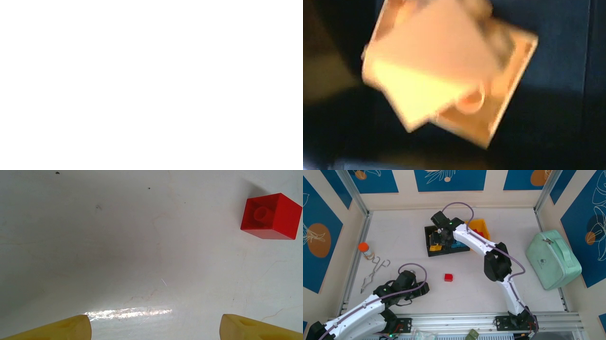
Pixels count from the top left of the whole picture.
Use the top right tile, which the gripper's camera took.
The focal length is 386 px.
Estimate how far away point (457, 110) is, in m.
0.161
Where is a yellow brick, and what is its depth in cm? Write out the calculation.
Pixel: (430, 66)
Endpoints: (402, 24), (454, 99)
Apparent span = sqrt((454 - 402)^2 + (99 - 24)^2) = 91 px
Real span ≈ 3.0 cm
Distance = focal length * real span / apparent span = 386 * 3.0 / 91 = 12.7 cm
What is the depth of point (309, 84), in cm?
15.2
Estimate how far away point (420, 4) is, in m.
0.157
